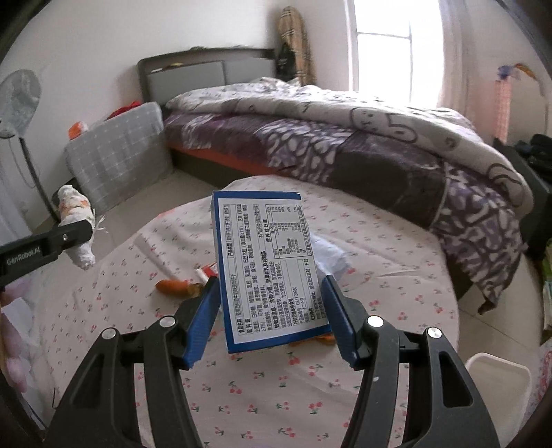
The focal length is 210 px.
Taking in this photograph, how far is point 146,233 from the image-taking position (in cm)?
39.2

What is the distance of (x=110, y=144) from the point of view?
0.888 metres

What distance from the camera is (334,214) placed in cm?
38.6

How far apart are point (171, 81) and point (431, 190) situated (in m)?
1.764

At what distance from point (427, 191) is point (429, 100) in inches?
85.02

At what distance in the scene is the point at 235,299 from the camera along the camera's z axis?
0.097m

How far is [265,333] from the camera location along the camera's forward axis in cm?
9.3

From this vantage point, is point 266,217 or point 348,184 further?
point 348,184

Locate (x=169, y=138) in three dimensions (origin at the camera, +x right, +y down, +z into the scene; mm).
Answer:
(-623, -551, 1114)

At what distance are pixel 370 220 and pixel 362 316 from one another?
328mm

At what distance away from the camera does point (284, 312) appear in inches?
3.95

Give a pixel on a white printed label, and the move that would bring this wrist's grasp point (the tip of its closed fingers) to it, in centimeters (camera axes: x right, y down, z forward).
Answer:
(267, 265), offset (-0.3, -1.7, -2.0)

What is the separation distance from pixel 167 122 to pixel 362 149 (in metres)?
1.253

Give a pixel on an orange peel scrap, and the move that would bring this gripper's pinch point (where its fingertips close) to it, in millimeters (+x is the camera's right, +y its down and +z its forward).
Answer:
(174, 287), offset (-140, 48, 146)

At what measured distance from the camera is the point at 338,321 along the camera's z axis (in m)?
0.083

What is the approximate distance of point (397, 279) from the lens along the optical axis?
0.265 metres

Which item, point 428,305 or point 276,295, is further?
point 428,305

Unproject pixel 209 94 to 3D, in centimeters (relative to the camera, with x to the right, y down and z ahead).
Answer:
(-45.8, -99.8, 130.4)

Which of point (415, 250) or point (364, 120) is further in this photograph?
point (364, 120)
